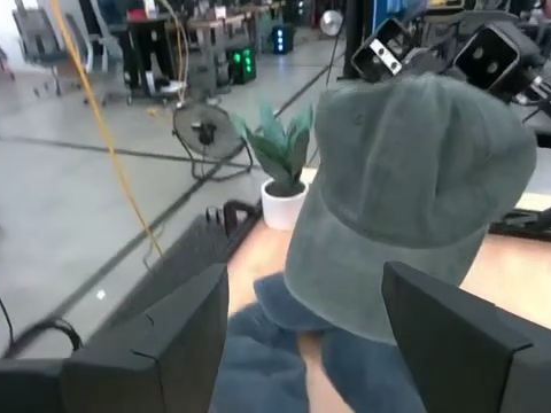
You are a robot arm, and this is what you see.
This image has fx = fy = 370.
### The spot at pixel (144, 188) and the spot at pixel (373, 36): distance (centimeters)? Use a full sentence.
The vector from the spot at pixel (144, 188) to the spot at pixel (373, 36) has a length of 265.8 cm.

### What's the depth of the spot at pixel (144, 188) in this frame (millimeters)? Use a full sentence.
Along the camera's viewing axis, the spot at pixel (144, 188) is 2788 mm out.

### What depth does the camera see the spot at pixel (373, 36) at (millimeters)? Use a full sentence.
The spot at pixel (373, 36) has a depth from the camera of 365 mm.

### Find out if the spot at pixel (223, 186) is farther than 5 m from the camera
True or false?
false

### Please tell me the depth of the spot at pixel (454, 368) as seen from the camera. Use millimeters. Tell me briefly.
The spot at pixel (454, 368) sits 72 mm from the camera.

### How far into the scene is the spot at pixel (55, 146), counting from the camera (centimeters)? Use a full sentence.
Along the camera's viewing axis, the spot at pixel (55, 146) is 361.9 cm out.

